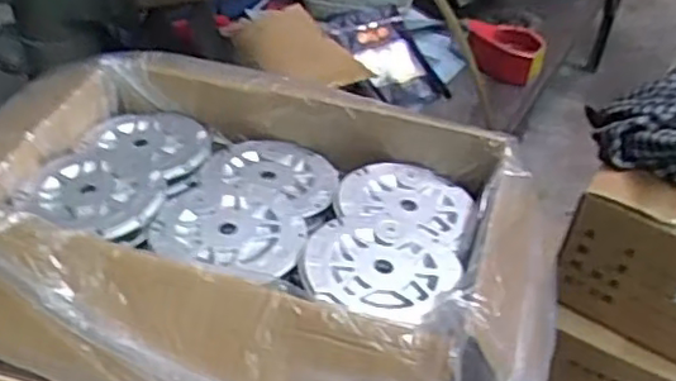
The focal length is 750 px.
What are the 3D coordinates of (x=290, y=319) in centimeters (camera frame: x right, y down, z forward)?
(-3.6, 9.8, 56.5)

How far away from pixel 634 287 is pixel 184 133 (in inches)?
25.46

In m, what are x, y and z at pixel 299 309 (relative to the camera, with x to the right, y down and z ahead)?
(-0.029, 0.090, 0.564)

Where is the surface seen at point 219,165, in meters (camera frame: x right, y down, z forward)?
(-0.121, -0.026, 0.759)

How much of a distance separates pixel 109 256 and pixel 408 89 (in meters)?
0.613

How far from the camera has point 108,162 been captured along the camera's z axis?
28.55 inches

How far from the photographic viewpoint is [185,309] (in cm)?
59.1

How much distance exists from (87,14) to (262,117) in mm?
287

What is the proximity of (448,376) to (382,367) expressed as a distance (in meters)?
0.048

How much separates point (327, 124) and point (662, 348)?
617 mm

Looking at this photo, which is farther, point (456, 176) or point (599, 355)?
point (599, 355)

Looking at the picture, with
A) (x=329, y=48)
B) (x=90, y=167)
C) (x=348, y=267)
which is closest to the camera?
(x=348, y=267)

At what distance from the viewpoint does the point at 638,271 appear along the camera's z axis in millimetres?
1024

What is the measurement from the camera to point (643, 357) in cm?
109.6

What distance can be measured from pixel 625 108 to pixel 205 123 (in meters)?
0.637

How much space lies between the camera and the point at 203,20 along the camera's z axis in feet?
3.417

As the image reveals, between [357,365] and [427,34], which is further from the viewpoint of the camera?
[427,34]

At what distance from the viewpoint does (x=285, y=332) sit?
1.861ft

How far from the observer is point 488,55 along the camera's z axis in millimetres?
1084

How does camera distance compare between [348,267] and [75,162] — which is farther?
[75,162]

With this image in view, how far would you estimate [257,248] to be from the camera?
653mm

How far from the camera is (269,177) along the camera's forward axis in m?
0.744

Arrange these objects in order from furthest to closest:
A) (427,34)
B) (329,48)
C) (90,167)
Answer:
(427,34)
(329,48)
(90,167)
